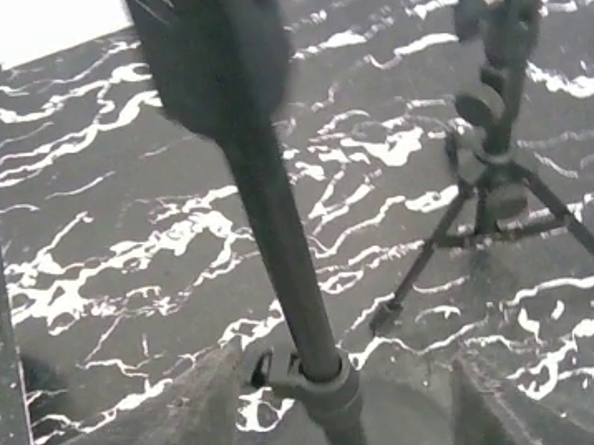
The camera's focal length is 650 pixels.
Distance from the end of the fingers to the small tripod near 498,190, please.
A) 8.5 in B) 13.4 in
A
